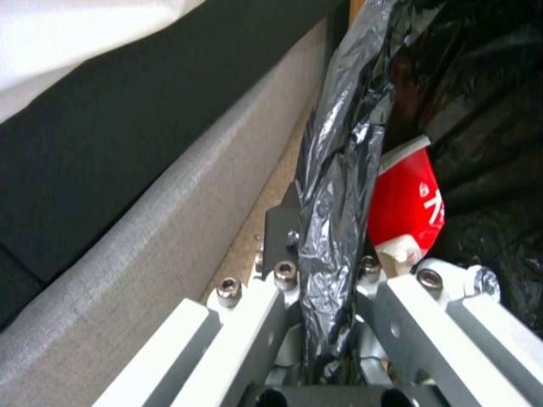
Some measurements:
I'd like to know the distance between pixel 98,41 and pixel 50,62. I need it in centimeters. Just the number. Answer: 4
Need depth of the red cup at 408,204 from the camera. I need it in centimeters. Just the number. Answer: 22
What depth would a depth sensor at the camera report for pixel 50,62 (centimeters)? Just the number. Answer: 21
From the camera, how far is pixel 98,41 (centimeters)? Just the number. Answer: 23
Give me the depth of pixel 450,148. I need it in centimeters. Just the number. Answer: 21
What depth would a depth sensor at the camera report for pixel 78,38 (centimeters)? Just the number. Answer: 22
